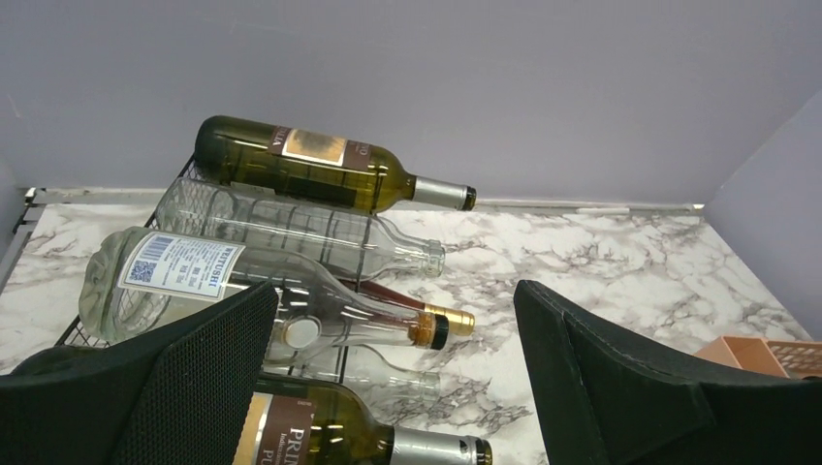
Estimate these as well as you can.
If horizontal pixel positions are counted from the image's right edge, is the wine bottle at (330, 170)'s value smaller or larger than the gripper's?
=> larger
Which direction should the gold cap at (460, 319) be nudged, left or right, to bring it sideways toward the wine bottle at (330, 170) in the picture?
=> left
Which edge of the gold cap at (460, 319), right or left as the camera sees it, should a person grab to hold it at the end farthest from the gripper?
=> right
